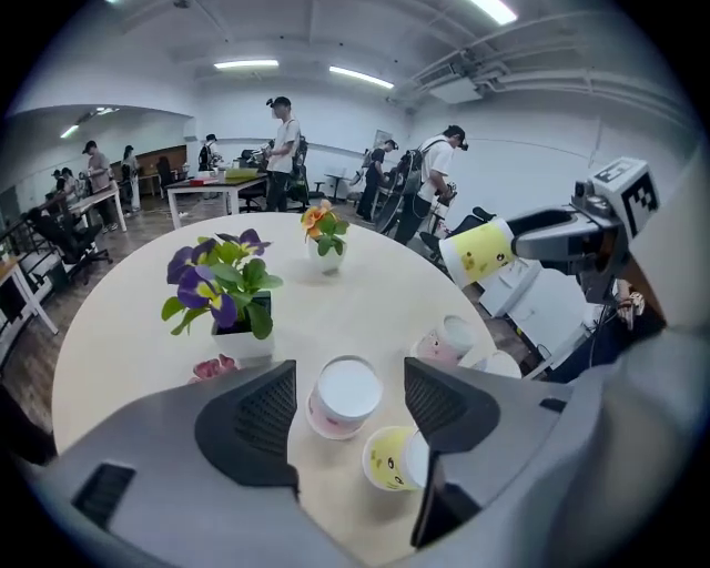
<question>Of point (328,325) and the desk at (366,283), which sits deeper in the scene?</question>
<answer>the desk at (366,283)</answer>
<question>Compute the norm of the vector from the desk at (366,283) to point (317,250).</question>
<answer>~5.4 inches</answer>
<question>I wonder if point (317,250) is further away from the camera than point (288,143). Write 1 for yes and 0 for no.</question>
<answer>0</answer>
